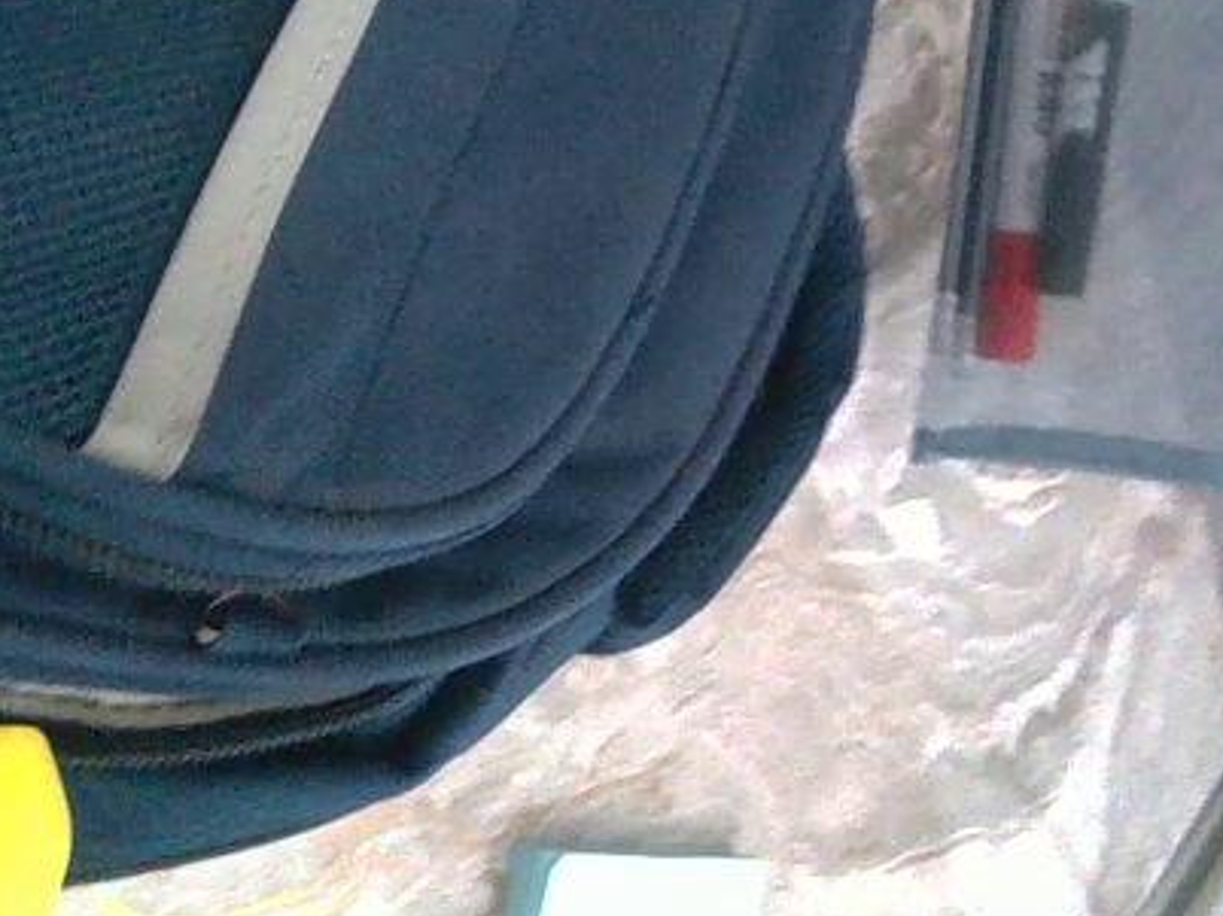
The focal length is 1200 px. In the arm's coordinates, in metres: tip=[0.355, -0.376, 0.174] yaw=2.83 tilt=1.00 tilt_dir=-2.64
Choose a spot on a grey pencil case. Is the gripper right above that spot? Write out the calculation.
Grey pencil case: at (1172, 104)
Where the gripper would land: (199, 717)
Error right in the picture: about 0.206 m
Error up in the picture: about 0.126 m
Picture right, in the arm's axes = (cos(yaw), sin(yaw)) = (cos(2.83), sin(2.83)) = (-0.952, 0.307)
Picture up, in the arm's axes = (-sin(yaw), cos(yaw)) = (-0.307, -0.952)
Move = error right * picture right + error up * picture up = 0.206 * (-0.952, 0.307) + 0.126 * (-0.307, -0.952) = (-0.235, -0.057) m
Target = tip + move = (0.355, -0.376) + (-0.235, -0.057) = (0.120, -0.433) m
Distance to move = sqrt((-0.235)^2 + (-0.057)^2) = 0.242 m
Lined up (within 0.02 m)? 0.242 >= 0.02, so no
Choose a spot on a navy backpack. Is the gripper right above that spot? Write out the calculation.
Navy backpack: at (199, 44)
Where the gripper would land: (199, 717)
Error right in the picture: about -0.012 m
Error up in the picture: about 0.079 m
Picture right, in the arm's axes = (cos(yaw), sin(yaw)) = (cos(2.83), sin(2.83)) = (-0.952, 0.307)
Picture up, in the arm's axes = (-sin(yaw), cos(yaw)) = (-0.307, -0.952)
Move = error right * picture right + error up * picture up = -0.012 * (-0.952, 0.307) + 0.079 * (-0.307, -0.952) = (-0.013, -0.079) m
Target = tip + move = (0.355, -0.376) + (-0.013, -0.079) = (0.342, -0.455) m
Distance to move = sqrt((-0.013)^2 + (-0.079)^2) = 0.080 m
Lined up (within 0.02 m)? 0.080 >= 0.02, so no
